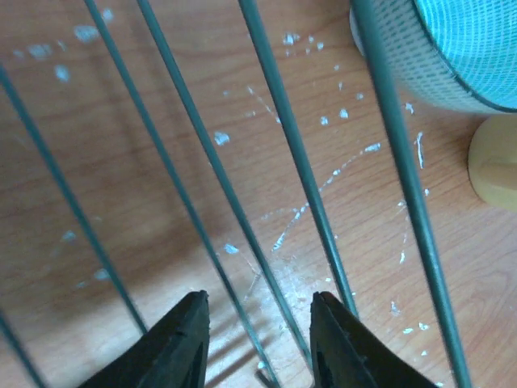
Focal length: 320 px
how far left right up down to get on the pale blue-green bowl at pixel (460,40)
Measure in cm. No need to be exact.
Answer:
Right by 10 centimetres; up by 8 centimetres.
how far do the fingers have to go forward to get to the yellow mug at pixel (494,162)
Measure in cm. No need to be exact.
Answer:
Approximately 10 centimetres.
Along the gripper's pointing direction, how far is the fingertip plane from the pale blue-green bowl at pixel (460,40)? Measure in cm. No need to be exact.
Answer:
Approximately 10 centimetres.
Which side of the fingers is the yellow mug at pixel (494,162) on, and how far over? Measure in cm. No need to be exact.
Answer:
Right by 13 centimetres.
